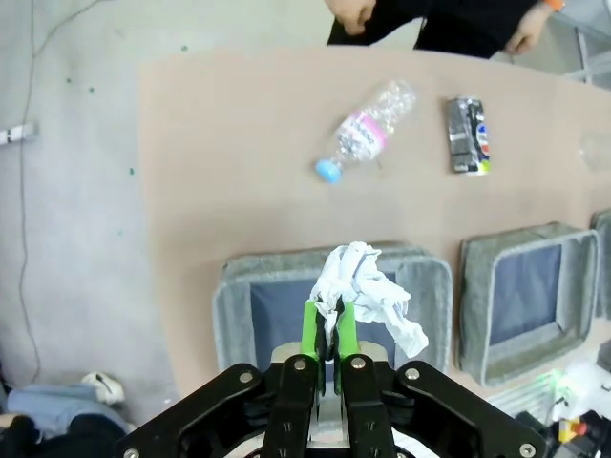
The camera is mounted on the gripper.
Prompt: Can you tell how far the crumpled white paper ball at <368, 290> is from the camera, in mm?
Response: Approximately 151 millimeters

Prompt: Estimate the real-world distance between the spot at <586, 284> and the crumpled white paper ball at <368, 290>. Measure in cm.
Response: Approximately 59.5 centimeters

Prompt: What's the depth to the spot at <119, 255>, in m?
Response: Approximately 1.246 meters

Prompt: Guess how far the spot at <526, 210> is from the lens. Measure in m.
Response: Approximately 0.507 meters

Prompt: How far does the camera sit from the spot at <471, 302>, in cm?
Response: Approximately 45.7 centimeters

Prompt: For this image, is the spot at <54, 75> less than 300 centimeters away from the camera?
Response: Yes

